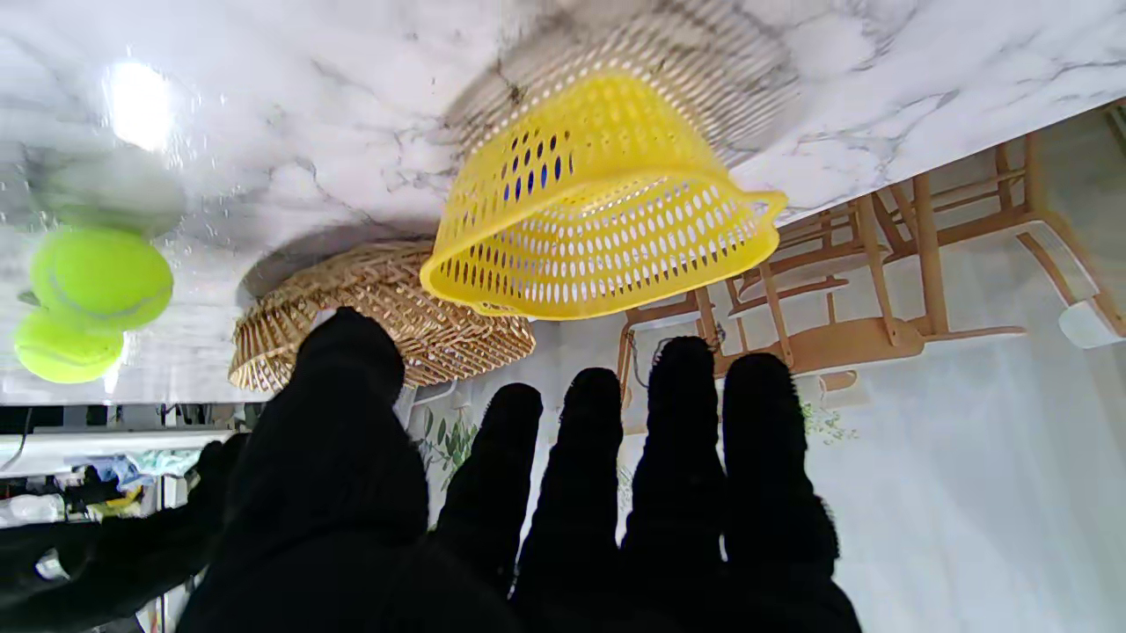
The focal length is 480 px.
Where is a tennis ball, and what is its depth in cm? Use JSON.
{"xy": [99, 269], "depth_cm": 26.6}
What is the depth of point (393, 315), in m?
0.32
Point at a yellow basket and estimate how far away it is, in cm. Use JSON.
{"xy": [600, 221], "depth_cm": 32.9}
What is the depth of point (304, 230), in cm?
32.1
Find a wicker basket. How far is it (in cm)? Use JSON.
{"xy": [459, 344], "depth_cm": 52.0}
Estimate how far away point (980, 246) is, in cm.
55.5
